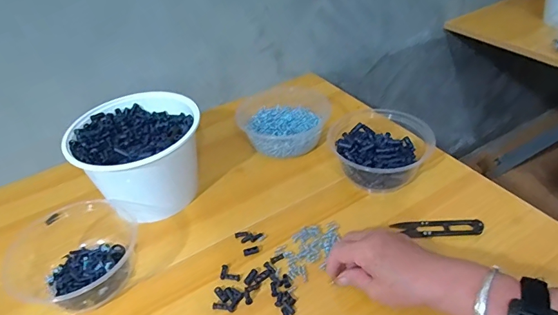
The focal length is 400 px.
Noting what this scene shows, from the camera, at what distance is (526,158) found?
1083mm

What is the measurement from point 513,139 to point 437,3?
483 millimetres

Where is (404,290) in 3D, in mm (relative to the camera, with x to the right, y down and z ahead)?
(112, 118, 360)

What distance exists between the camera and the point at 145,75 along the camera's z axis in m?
0.662

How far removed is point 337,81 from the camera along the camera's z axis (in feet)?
2.630

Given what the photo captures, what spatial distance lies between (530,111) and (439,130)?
0.260 metres

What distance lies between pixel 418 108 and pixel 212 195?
1.933ft

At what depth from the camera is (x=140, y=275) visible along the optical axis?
1.507 feet

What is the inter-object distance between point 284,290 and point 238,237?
0.307ft

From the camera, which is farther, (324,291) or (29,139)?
(29,139)

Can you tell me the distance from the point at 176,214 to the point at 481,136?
0.935 meters

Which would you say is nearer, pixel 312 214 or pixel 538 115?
pixel 312 214

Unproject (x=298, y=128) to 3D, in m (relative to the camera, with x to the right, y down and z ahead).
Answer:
(0.030, -0.044, 0.617)

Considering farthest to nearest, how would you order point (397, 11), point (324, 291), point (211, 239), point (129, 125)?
point (397, 11)
point (129, 125)
point (211, 239)
point (324, 291)

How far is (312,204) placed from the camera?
52.5 centimetres

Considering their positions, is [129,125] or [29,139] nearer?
[129,125]

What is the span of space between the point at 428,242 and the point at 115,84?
1.708 ft

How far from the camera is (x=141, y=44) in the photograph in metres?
0.641

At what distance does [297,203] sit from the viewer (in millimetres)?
528

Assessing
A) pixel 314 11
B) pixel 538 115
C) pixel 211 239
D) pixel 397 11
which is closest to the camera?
pixel 211 239

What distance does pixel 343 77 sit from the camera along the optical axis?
804 mm

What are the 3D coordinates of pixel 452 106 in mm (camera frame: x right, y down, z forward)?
(428, -126, 997)

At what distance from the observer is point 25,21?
572 mm
